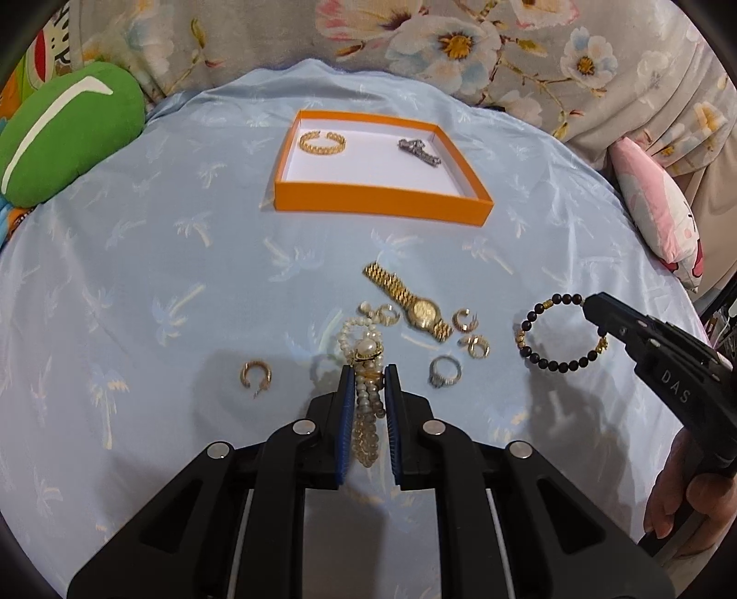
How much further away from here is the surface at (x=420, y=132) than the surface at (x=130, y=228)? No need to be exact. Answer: Around 17 cm.
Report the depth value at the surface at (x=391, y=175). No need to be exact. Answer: Around 30 cm.
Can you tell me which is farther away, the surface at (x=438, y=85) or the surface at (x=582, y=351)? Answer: The surface at (x=438, y=85).
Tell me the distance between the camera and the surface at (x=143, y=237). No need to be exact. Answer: Around 19 cm.
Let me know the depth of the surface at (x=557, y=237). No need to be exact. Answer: Around 29 cm.
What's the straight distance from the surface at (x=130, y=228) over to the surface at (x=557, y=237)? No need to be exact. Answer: Around 48 cm.
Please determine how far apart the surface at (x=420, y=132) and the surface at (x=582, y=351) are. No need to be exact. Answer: Around 36 cm.
